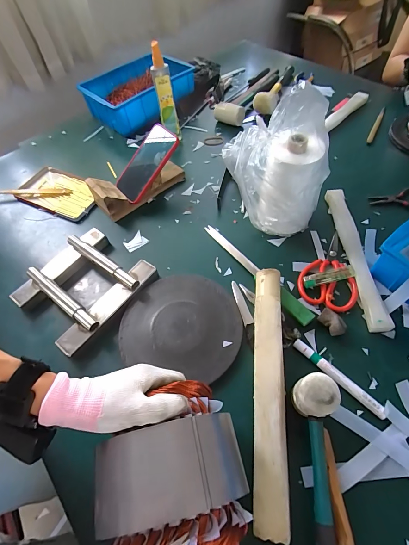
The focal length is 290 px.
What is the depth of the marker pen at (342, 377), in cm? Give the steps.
Edge pixels: (295, 341), (386, 417)
True size across the view ~ 16.9 cm
Size in the image = sqrt((386 - 295)**2 + (417 - 341)**2) = 119 px
Distance from the camera = focal length * true size / size in the image = 290 * 16.9 / 119 = 41.2 cm
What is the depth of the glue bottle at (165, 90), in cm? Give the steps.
Edge pixels: (154, 40), (173, 133)
True size across the view ~ 23.1 cm
Size in the image = sqrt((173 - 154)**2 + (133 - 40)**2) = 95 px
Distance from the camera = focal length * true size / size in the image = 290 * 23.1 / 95 = 70.5 cm
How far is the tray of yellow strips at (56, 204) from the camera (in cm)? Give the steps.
Edge pixels: (28, 180), (94, 206)
True size across the view ~ 16.9 cm
Size in the image = sqrt((94 - 28)**2 + (206 - 180)**2) = 71 px
Distance from the camera = focal length * true size / size in the image = 290 * 16.9 / 71 = 69.0 cm
